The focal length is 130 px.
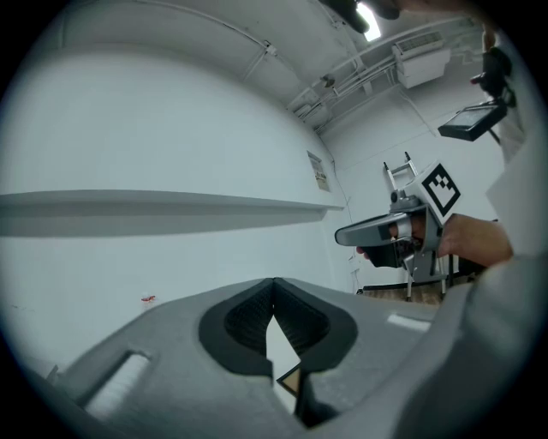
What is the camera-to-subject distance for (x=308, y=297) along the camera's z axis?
7.6 cm

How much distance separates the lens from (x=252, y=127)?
3.093ft

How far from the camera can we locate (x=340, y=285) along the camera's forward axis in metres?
1.478

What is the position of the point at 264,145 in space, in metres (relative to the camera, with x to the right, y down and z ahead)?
(-0.077, -0.598, 0.976)

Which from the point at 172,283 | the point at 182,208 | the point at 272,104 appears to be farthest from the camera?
the point at 272,104

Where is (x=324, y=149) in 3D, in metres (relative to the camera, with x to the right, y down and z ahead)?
(0.959, -1.284, 2.156)

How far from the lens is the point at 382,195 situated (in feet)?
5.293

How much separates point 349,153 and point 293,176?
5.238 feet

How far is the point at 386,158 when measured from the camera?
1.525m

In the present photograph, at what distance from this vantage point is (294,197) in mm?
1036

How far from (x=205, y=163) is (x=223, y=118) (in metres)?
0.454

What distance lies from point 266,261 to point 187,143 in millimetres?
880

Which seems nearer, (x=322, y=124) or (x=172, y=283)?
(x=172, y=283)

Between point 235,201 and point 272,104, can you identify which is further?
point 272,104

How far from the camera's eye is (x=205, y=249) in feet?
2.138

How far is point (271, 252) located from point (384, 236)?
0.848m

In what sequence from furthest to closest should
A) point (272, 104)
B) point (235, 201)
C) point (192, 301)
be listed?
point (272, 104) → point (235, 201) → point (192, 301)

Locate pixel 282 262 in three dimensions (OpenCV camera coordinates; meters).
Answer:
(0.074, 0.351, 0.984)

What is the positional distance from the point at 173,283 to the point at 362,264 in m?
2.359

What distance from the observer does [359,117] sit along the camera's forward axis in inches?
68.15

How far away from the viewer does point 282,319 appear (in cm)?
9.1

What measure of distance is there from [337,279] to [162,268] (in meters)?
1.772

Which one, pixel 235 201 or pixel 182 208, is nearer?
pixel 182 208
